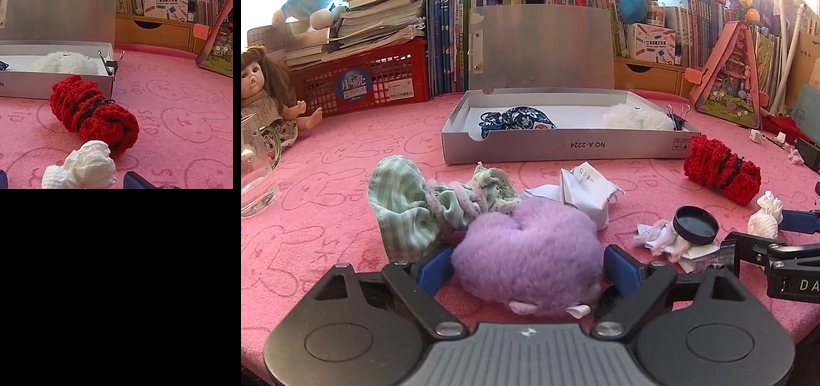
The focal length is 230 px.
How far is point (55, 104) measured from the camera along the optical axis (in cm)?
21.1

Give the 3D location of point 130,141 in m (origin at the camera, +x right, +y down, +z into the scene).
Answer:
(0.012, 0.036, 0.185)

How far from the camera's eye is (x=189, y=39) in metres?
0.602

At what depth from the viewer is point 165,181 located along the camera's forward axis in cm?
17.2

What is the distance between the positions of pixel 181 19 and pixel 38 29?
1.214ft

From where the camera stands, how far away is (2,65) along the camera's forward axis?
0.347 meters

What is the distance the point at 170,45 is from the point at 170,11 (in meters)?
0.088

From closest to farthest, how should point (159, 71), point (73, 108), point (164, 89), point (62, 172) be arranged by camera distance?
point (62, 172), point (73, 108), point (164, 89), point (159, 71)

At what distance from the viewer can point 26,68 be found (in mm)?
380

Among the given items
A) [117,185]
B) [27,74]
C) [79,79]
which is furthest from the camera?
[27,74]

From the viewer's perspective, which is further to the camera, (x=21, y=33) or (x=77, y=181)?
(x=21, y=33)

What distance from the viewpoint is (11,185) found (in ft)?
0.476

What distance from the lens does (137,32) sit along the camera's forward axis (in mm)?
600

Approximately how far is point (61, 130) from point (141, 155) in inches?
3.08

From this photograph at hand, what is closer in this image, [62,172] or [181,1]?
[62,172]

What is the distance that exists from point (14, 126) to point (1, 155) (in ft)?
0.148

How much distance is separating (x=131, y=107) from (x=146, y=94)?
52 mm

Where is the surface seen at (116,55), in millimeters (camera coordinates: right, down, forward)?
(2, -88, 539)

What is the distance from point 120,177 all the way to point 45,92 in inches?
5.86

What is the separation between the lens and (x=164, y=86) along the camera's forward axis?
1.219ft

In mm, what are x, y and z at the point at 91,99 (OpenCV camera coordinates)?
(-20, 4, 194)

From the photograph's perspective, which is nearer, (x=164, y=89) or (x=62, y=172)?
(x=62, y=172)

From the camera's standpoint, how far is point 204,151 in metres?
0.214
